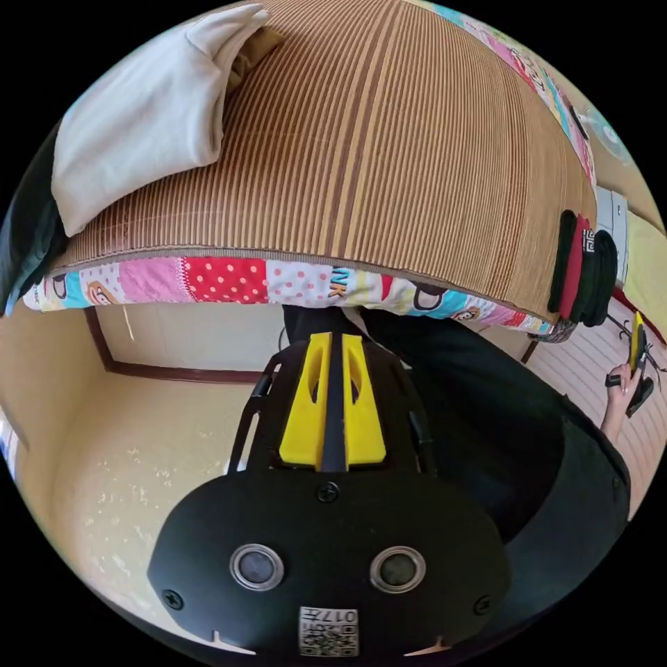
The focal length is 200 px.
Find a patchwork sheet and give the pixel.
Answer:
(230,281)

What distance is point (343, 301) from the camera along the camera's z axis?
17.12 inches

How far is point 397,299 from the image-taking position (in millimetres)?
430

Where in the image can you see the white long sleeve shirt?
(140,119)

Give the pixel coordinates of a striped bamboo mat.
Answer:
(389, 152)
